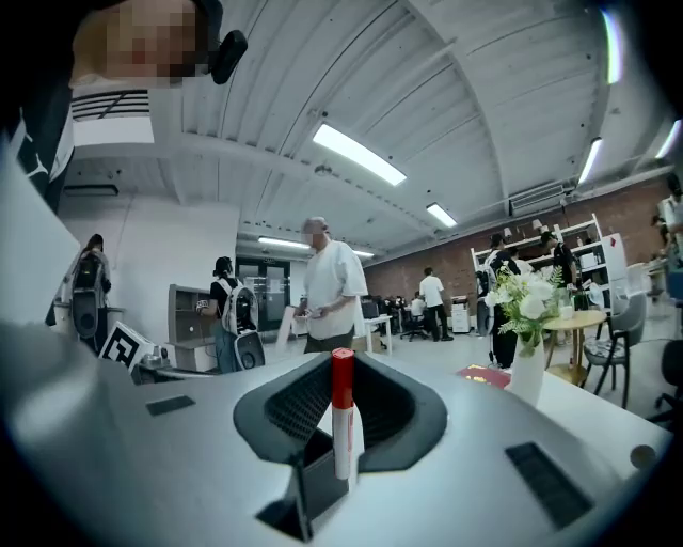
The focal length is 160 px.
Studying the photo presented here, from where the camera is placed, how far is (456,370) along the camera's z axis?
1.72 m

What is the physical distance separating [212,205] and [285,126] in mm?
1831

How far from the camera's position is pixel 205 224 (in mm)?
2066

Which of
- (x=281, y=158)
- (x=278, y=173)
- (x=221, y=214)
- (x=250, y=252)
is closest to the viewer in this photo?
(x=281, y=158)

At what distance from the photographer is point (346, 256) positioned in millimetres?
1052

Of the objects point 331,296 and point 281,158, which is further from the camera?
point 281,158

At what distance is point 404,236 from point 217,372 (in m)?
5.10

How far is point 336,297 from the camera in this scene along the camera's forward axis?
1.02m

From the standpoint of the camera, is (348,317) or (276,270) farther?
(276,270)

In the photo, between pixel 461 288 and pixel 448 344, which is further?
pixel 461 288

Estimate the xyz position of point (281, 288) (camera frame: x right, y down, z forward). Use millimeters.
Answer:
(-1838, 514, 4703)

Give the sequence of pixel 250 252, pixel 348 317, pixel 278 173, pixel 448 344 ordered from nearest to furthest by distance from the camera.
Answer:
pixel 348 317, pixel 278 173, pixel 448 344, pixel 250 252

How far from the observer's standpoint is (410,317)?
3.84 metres

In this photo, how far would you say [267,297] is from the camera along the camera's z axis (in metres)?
4.46

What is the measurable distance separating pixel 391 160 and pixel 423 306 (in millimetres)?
3193

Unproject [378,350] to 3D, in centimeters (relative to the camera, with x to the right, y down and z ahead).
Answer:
(62.4, 134.8, 256.0)

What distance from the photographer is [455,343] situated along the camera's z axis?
2710mm

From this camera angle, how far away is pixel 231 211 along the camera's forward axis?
2377 mm

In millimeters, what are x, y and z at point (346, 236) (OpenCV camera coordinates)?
(123, -974, 4364)

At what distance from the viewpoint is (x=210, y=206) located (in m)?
2.15

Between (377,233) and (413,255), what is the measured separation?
1.42 m

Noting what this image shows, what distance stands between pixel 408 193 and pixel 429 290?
202.8 centimetres

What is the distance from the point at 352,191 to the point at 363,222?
1.33 meters
